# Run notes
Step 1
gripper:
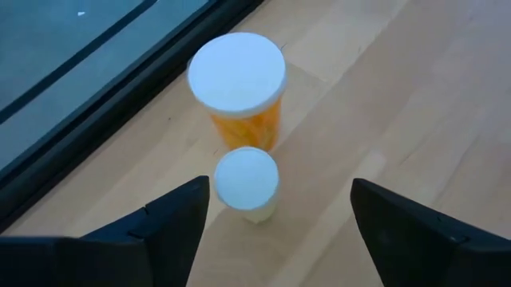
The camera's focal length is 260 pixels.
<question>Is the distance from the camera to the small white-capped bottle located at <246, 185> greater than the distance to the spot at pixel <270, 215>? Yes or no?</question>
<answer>No.</answer>
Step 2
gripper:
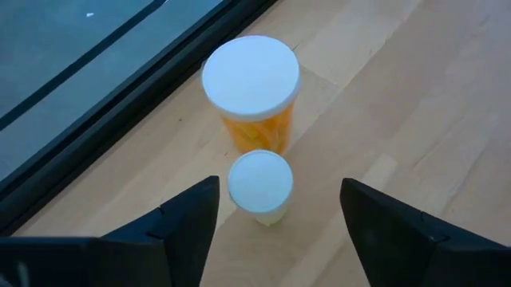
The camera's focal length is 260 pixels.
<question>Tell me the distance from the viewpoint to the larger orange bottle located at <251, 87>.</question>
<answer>4.6 inches.</answer>
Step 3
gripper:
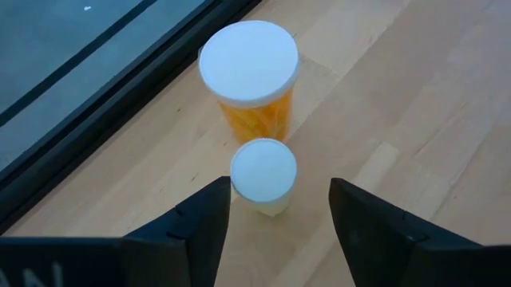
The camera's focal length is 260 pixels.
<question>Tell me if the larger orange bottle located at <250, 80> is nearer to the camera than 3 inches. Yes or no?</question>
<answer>No.</answer>
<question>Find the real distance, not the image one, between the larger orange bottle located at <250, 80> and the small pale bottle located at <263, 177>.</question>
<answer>1.7 inches.</answer>
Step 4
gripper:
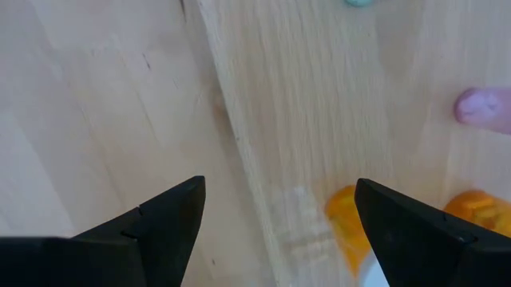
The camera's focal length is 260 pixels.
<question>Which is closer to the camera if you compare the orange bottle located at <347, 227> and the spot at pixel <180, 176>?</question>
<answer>The orange bottle located at <347, 227>.</answer>
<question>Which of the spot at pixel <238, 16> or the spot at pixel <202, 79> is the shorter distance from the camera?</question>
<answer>The spot at pixel <238, 16>.</answer>
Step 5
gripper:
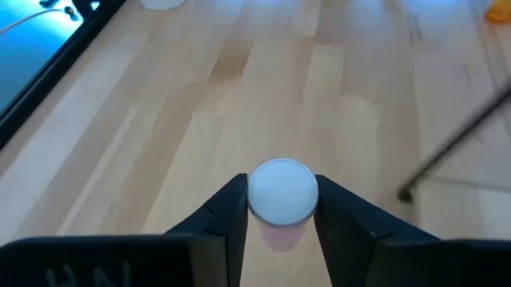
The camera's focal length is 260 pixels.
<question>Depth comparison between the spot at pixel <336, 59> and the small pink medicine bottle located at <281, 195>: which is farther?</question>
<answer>The spot at pixel <336, 59>.</answer>
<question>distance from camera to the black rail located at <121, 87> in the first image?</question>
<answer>7.2 inches.</answer>
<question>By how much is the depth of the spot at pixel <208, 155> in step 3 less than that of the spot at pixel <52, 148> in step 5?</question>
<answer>6.5 inches.</answer>
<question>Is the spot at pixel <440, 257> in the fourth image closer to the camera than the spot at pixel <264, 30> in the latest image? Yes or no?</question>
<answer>Yes.</answer>
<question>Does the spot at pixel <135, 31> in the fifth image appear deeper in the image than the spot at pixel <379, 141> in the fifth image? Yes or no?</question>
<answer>Yes.</answer>
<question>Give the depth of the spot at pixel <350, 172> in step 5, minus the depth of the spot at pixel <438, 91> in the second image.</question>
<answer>4.2 inches.</answer>
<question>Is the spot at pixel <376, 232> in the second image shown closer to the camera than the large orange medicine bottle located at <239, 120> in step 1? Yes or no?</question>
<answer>Yes.</answer>
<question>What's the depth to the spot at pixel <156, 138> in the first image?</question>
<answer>7.3 inches.</answer>
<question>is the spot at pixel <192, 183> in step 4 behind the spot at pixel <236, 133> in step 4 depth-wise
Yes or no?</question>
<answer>No.</answer>
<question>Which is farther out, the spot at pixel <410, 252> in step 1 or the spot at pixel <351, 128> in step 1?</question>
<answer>The spot at pixel <351, 128> in step 1.</answer>
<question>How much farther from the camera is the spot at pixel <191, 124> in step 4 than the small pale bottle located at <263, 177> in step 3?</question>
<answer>3.9 inches.</answer>
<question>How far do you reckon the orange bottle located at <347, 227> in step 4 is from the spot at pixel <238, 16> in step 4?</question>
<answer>5.6 inches.</answer>
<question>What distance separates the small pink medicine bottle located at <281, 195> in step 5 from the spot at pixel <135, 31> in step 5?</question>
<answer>19.2 inches.</answer>
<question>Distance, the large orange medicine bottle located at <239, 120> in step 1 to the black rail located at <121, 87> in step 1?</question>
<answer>4.4 inches.</answer>
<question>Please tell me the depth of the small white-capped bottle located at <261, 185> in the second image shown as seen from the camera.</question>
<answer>4.0 inches.</answer>
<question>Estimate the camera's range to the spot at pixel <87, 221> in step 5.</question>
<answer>11.1 inches.</answer>
